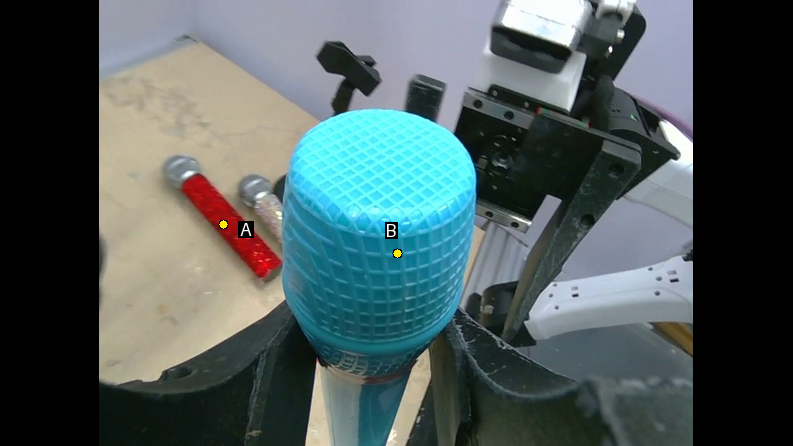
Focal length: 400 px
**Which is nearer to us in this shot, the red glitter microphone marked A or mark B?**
mark B

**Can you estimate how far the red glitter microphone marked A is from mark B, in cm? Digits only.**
54.1

